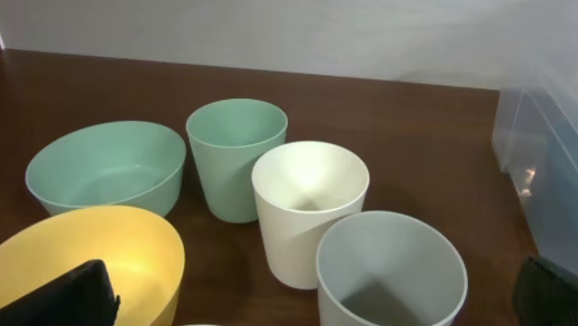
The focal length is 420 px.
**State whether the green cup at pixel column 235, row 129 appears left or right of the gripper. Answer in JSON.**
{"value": "left"}

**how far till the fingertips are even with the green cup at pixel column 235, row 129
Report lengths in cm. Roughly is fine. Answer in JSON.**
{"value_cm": 26}

